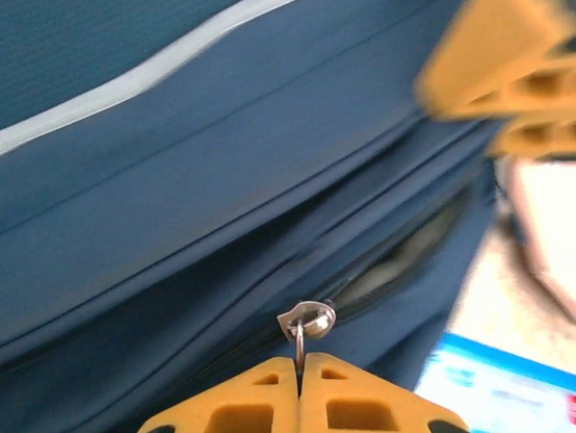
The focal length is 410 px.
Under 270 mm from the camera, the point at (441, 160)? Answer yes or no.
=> Yes.
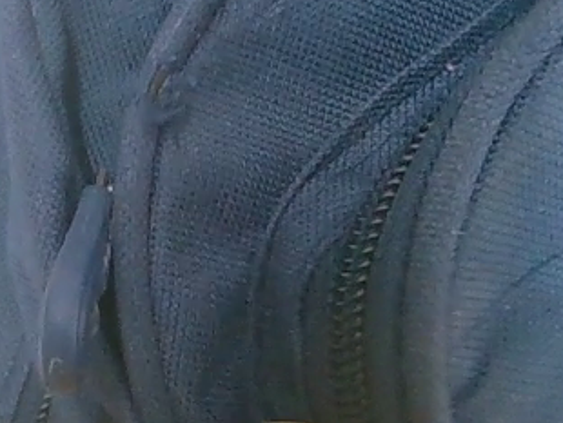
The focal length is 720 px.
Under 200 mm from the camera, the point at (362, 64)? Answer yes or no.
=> Yes.
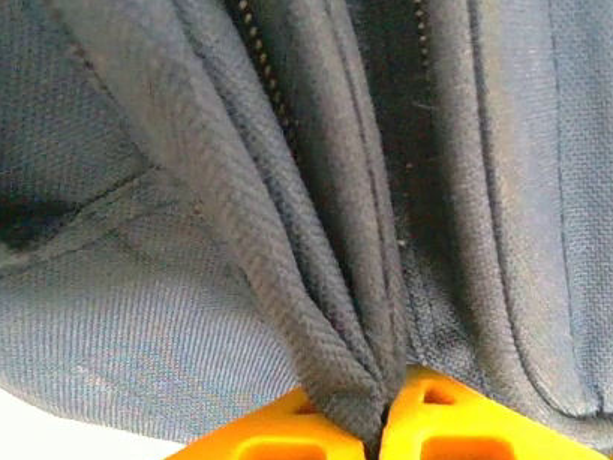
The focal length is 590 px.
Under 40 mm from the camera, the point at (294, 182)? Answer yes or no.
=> No.
